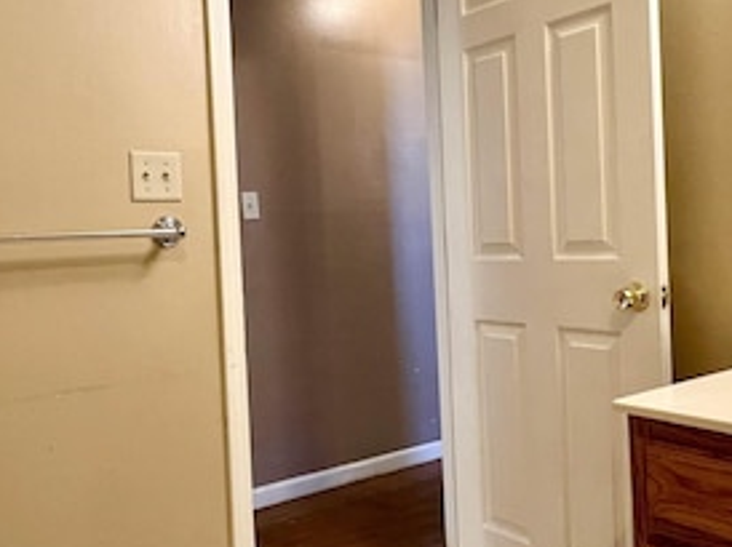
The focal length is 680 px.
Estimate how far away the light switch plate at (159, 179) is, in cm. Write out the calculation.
Edges: (129, 175), (182, 175)
Real size ≈ 11.6 cm
Size in the image = 182 - 129 = 53 px
Depth = focal length × real size / size in the image = 680 × 11.6 / 53 = 148.8 cm
